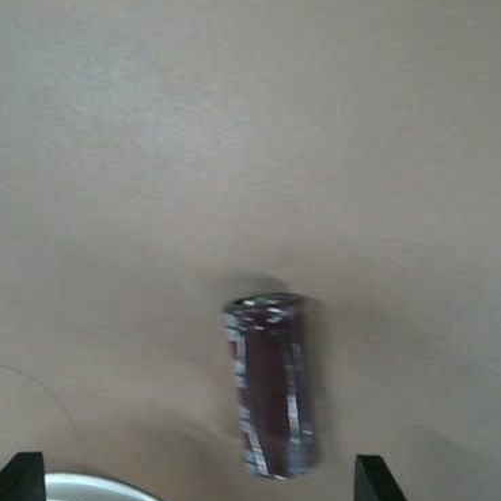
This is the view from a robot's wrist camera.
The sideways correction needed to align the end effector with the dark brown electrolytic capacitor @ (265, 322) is 2 centimetres right.
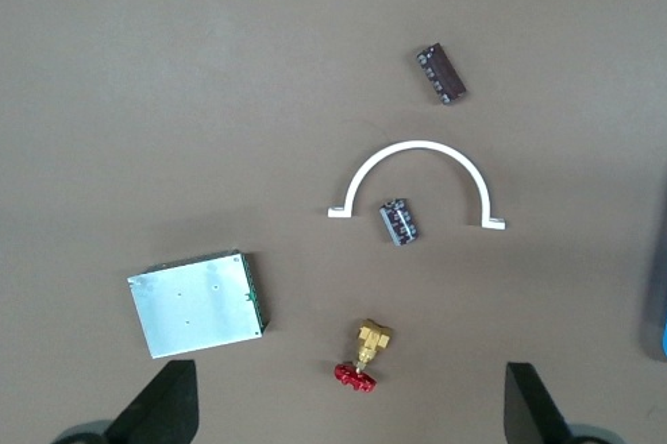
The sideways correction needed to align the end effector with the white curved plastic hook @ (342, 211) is 4 centimetres left.
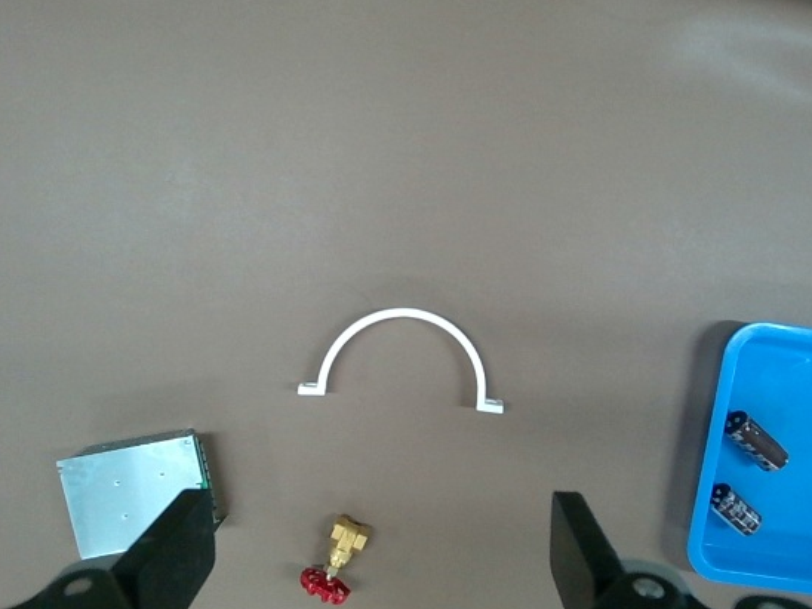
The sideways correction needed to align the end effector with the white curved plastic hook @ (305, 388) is 10 centimetres left.
